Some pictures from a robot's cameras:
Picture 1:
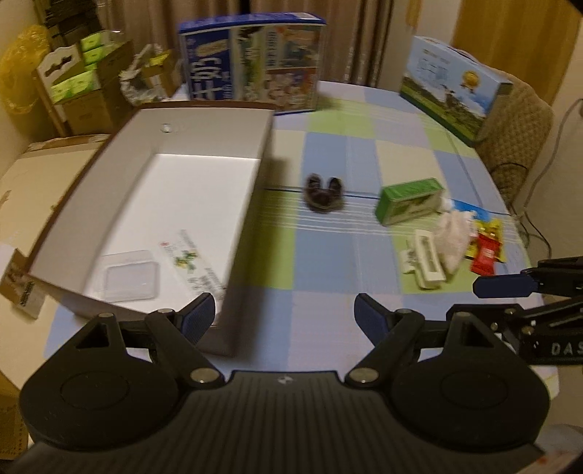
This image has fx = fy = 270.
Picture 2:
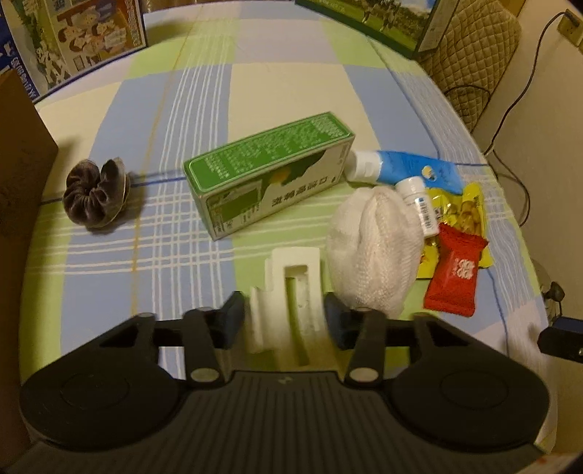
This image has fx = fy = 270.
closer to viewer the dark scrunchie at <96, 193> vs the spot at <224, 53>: dark scrunchie at <96, 193>
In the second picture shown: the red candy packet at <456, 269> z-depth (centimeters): 17
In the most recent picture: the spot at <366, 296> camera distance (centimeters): 12
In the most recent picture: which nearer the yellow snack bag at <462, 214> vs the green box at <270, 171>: green box
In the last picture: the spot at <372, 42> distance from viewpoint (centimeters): 34
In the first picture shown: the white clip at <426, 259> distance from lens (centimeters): 32
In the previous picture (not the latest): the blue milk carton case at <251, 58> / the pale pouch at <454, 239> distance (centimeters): 44
